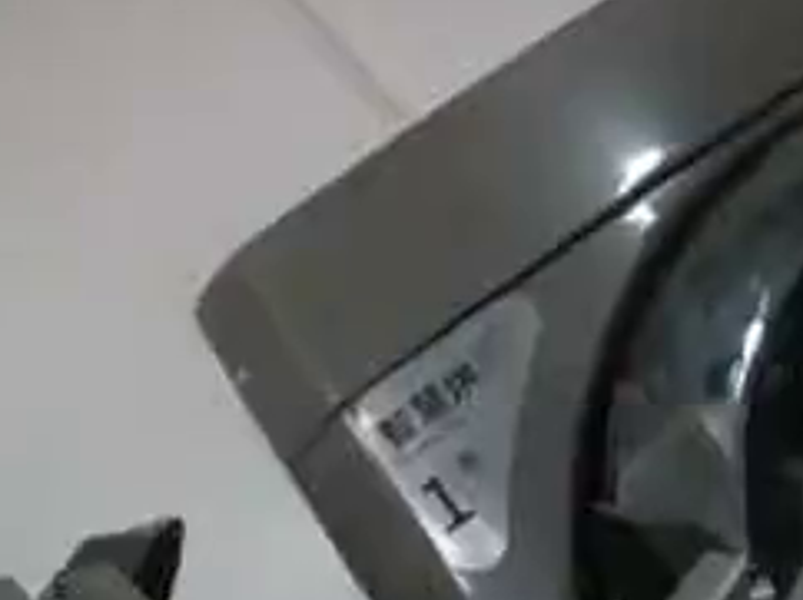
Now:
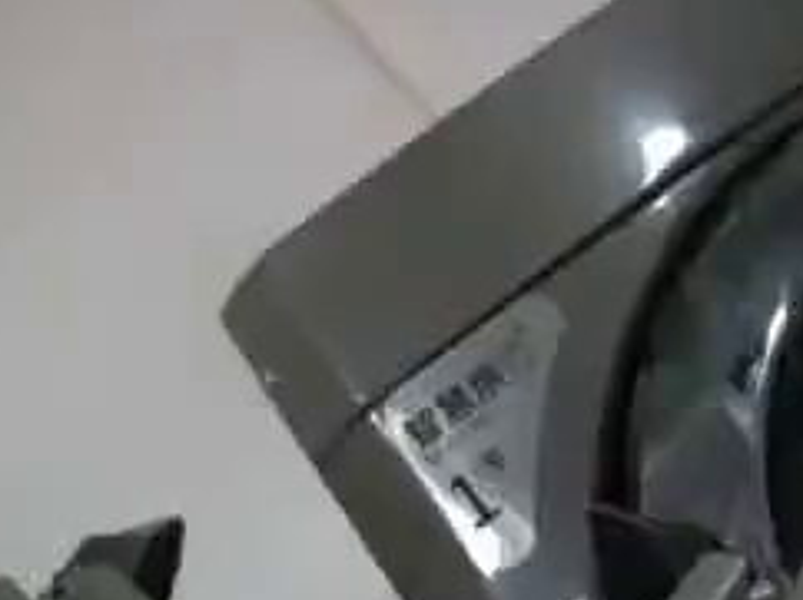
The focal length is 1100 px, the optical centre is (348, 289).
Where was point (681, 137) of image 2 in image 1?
[659, 145]
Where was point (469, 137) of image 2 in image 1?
[448, 139]
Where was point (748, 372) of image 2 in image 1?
[726, 382]
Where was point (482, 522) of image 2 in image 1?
[455, 524]
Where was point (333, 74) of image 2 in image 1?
[313, 82]
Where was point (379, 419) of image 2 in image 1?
[353, 419]
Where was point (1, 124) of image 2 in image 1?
out of view
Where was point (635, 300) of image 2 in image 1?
[612, 305]
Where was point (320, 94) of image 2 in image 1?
[299, 102]
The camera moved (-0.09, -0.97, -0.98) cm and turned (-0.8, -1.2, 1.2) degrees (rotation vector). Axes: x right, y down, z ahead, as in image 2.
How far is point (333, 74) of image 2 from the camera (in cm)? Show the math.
Same point in image 1: (313, 82)
Lens distortion: small
Corrected for the turn = (313, 82) rotated by (0.8, 1.2, -1.2) degrees = (331, 67)
Parallax in y = 67 - 74 = -7 px, too small to triangulate
Depth ≈ 171.8 cm
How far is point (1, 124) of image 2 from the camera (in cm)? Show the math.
Same point in image 1: out of view, so can't triangulate
Depth ≈ 182.8 cm
